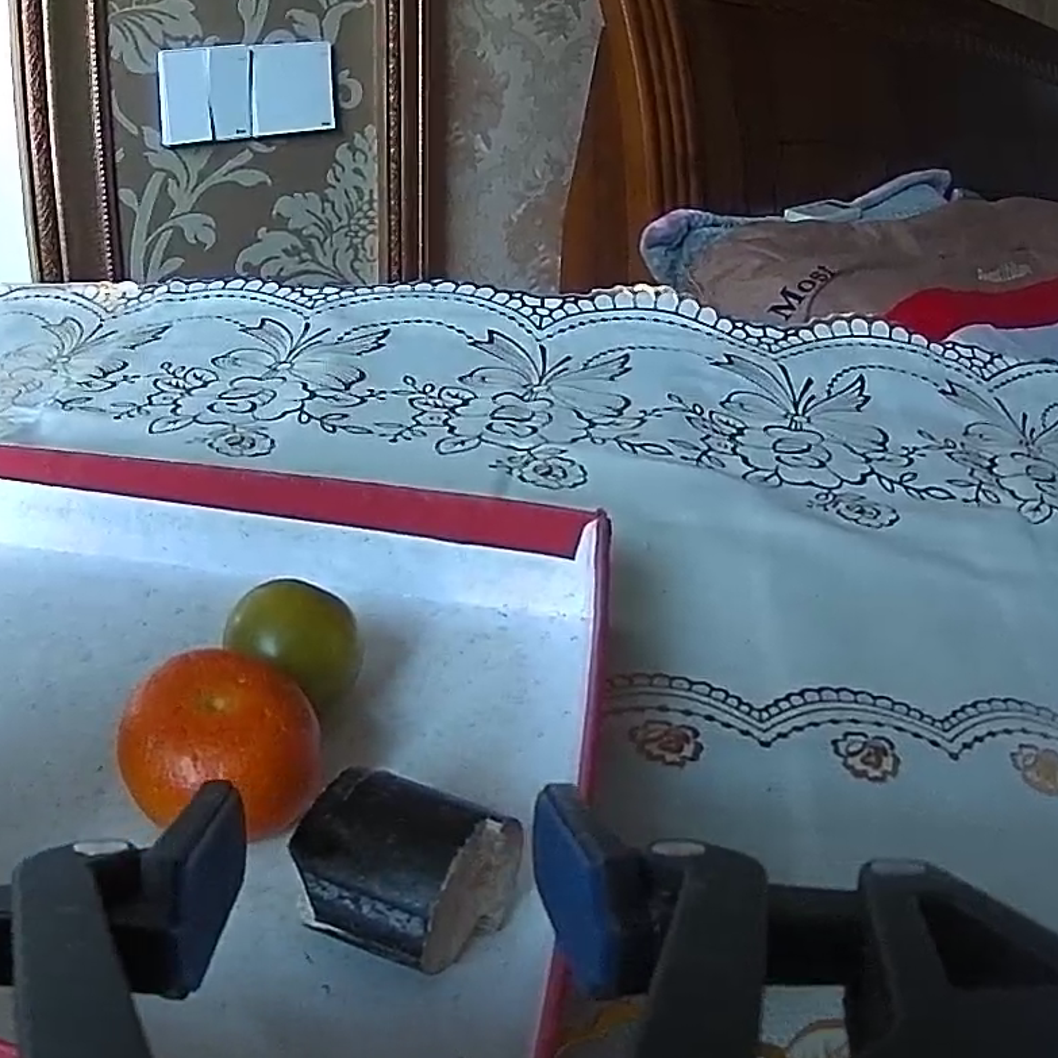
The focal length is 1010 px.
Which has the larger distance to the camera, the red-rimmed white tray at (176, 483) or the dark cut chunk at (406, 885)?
The red-rimmed white tray.

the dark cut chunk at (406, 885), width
3.2 cm.

